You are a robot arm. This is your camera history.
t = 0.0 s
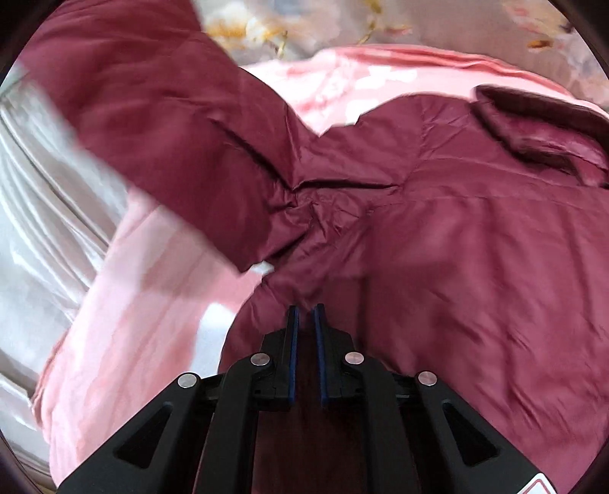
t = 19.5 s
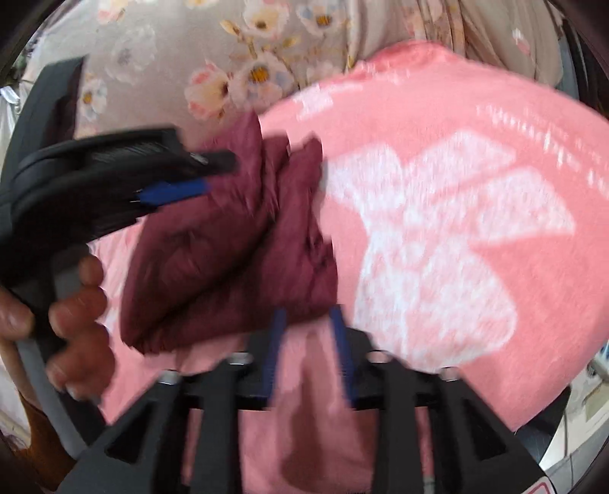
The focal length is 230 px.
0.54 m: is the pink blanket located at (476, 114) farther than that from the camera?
nope
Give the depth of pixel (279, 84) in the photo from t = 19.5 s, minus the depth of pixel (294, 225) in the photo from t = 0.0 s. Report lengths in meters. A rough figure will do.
0.52 m
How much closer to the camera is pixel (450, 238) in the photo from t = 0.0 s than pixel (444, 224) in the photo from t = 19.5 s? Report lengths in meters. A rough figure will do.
0.05 m
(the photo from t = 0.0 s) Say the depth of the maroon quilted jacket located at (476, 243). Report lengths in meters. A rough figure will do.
0.10 m
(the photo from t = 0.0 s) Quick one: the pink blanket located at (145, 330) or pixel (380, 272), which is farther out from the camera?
the pink blanket located at (145, 330)
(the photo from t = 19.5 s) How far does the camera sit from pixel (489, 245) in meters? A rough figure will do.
0.12 m
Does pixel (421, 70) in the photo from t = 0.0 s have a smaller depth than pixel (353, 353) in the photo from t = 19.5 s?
nope
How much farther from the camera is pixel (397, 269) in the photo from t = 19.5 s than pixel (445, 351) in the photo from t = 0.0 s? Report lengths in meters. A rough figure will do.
0.07 m
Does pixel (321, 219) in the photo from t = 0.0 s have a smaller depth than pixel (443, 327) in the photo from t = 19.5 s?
nope
